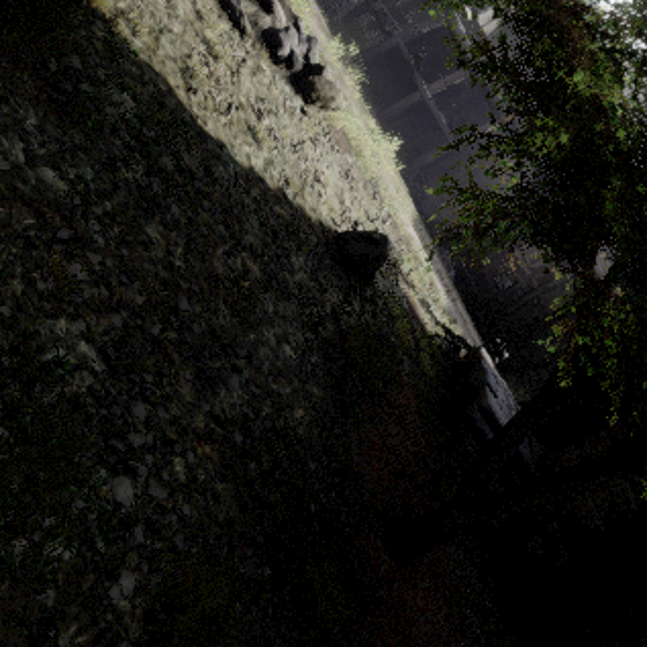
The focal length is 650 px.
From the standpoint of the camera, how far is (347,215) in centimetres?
1463

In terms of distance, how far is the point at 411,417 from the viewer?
41.8 ft

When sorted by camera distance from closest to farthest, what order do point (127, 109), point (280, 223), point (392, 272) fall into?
point (127, 109)
point (280, 223)
point (392, 272)

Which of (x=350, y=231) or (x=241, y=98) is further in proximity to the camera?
(x=350, y=231)

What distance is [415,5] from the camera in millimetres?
30237

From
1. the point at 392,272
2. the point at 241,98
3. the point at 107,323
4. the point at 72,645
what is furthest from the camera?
the point at 392,272

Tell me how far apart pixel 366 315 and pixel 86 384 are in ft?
25.1

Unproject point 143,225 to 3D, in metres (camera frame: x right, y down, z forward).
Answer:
(-1.99, -1.14, 7.53)

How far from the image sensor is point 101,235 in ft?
22.4

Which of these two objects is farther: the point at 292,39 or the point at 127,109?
the point at 292,39

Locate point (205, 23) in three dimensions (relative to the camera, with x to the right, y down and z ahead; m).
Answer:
(-2.07, -5.37, 11.45)

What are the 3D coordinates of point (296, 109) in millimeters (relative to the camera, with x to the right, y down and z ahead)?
(-544, -4821, 14313)

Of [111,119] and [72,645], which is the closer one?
[72,645]

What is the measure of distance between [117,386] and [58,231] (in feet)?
5.11

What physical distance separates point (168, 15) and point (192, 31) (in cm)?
65

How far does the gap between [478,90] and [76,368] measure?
2457 centimetres

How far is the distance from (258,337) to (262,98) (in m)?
6.07

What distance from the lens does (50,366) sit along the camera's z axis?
5580mm

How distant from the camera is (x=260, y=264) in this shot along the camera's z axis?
9644mm

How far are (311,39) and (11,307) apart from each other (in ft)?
41.7

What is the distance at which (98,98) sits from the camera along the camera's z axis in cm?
774

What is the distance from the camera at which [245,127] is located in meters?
11.3

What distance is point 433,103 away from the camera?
24968 millimetres
